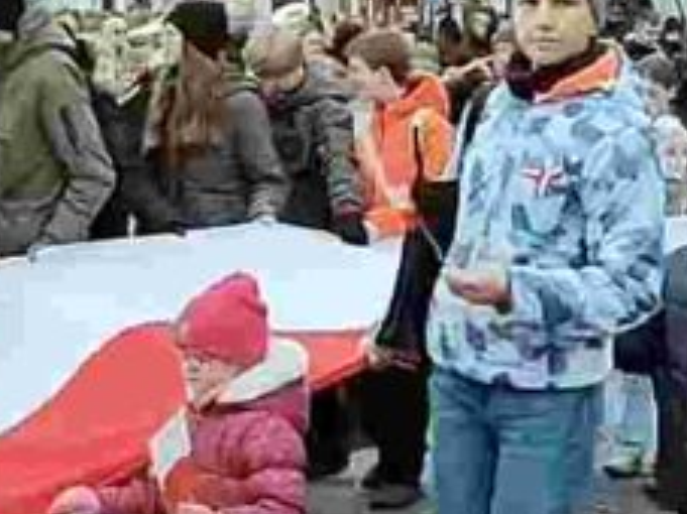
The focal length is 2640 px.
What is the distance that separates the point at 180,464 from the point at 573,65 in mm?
1272

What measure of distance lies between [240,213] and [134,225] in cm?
56

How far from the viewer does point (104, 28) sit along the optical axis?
16289mm

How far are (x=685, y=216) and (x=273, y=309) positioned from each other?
2.28 m

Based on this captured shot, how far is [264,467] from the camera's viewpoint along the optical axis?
19.0ft

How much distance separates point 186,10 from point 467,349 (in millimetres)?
4442

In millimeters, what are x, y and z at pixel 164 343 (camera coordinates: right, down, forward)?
(-514, 249, 7670)

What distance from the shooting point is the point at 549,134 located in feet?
18.8

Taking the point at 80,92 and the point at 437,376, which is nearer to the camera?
the point at 437,376

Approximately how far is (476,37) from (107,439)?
6830mm

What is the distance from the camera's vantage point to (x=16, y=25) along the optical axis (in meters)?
9.50

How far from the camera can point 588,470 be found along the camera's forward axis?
5.87 metres

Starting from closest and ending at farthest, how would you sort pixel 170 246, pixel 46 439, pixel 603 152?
pixel 603 152
pixel 46 439
pixel 170 246

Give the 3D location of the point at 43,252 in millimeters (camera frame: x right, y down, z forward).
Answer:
(-1006, -16, 8961)

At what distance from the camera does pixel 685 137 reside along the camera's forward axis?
10.8 meters

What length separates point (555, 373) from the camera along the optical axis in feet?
18.7

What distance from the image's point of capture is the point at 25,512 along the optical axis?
6829 millimetres

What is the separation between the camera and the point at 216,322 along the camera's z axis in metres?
5.87

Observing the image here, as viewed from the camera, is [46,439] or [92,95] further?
[92,95]

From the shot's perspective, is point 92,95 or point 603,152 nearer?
point 603,152

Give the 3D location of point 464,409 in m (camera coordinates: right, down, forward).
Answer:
(0.27, 0.34, 5.84)

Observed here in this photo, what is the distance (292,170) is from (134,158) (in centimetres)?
65

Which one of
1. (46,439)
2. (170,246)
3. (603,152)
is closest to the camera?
(603,152)
